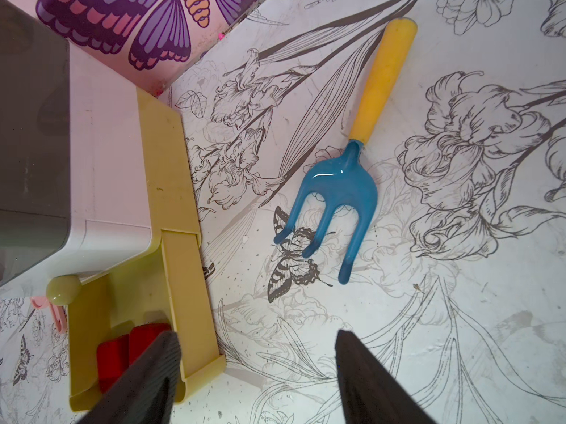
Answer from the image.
I'm checking: the surface at x=45, y=185 further than 320 mm from the camera?
[A] No
[B] Yes
Answer: [A]
I'm checking: the surface at x=301, y=18 further than 120 mm from the camera?
[A] Yes
[B] No
Answer: [A]
I'm checking: the surface at x=19, y=47 further than 82 mm from the camera?
[A] No
[B] Yes
Answer: [B]
I'm checking: the surface at x=114, y=331 further than 100 mm from the camera?
[A] Yes
[B] No
Answer: [A]
I'm checking: the surface at x=74, y=15 further than 680 mm from the camera?
[A] No
[B] Yes
Answer: [A]
I'm checking: the surface at x=137, y=225 further than 500 mm from the camera?
[A] Yes
[B] No
Answer: [B]
please estimate depth for the surface at x=139, y=109
[A] 532 mm
[B] 127 mm
[C] 260 mm
[D] 1088 mm
Answer: [C]
